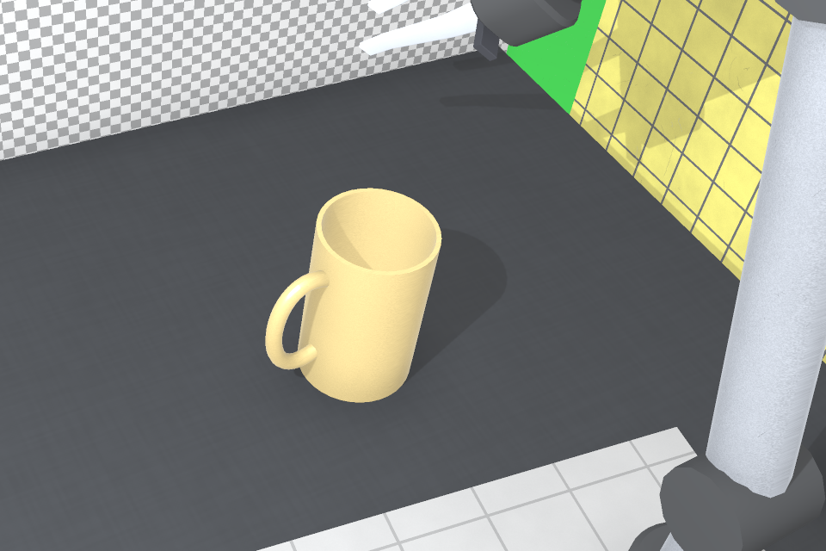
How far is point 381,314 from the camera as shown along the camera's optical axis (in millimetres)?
689

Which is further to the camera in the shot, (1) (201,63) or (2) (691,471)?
(1) (201,63)

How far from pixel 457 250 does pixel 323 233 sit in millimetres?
174

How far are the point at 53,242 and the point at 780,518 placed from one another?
50.0cm

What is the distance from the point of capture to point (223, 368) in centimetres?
74.6

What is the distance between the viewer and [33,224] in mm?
809

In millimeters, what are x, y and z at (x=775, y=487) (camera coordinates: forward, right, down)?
(571, 176, 103)

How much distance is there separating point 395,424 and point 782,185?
32.4cm

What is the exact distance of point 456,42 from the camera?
1030 millimetres

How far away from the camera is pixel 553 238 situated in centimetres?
88.9

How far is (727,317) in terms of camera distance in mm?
859

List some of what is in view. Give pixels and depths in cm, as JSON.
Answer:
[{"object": "mug", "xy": [358, 302], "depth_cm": 68.2}]

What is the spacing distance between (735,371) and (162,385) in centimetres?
35.6

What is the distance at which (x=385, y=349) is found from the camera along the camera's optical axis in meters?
0.71

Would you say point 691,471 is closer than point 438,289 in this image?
Yes

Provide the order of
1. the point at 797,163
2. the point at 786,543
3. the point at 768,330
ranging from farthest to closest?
the point at 786,543
the point at 768,330
the point at 797,163

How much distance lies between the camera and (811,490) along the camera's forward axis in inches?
23.09

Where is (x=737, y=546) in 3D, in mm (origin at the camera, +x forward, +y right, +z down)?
(567, 156, 130)
